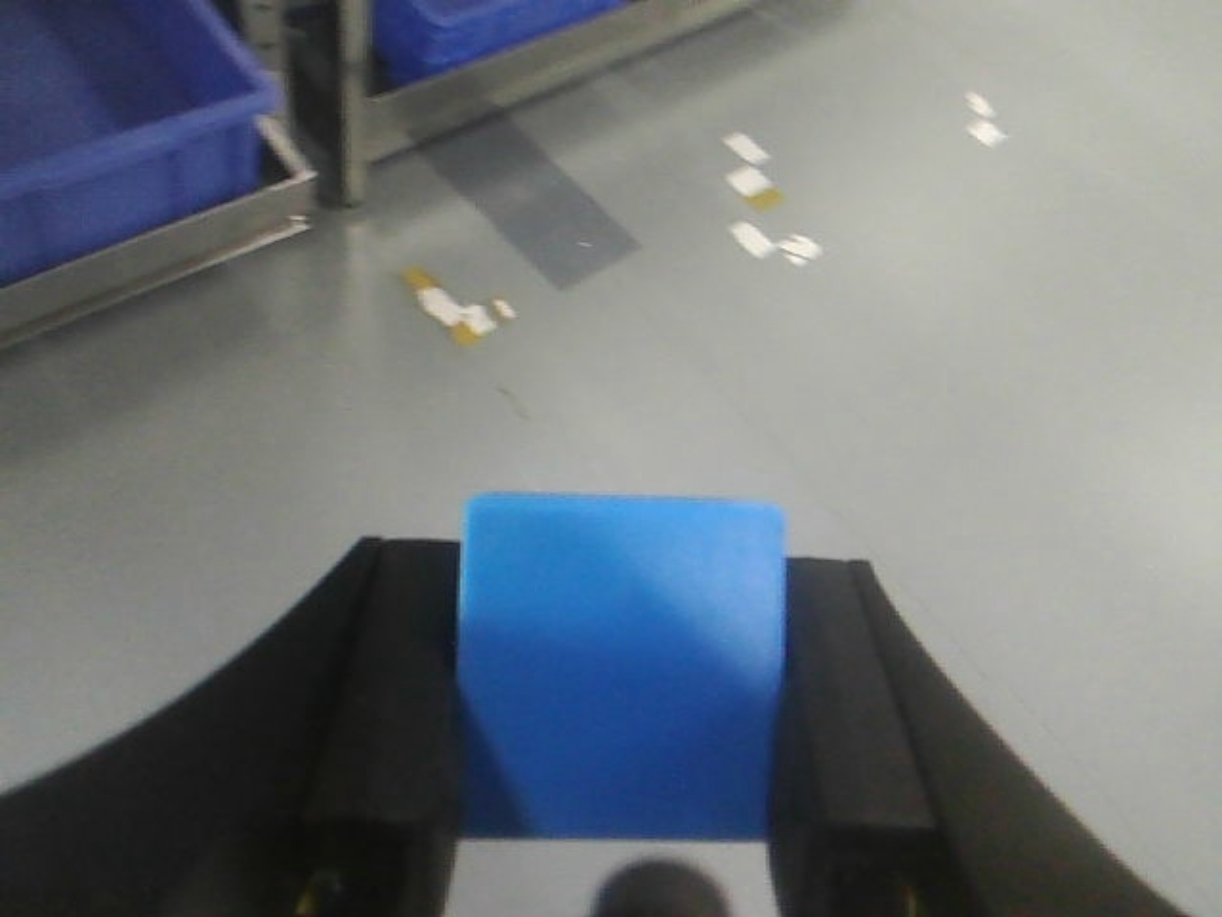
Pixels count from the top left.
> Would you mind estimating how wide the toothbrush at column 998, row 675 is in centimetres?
not in view
> Where in the image do you see the blue block, and how far from the camera (in centimetres)?
column 627, row 660, 9.9 cm
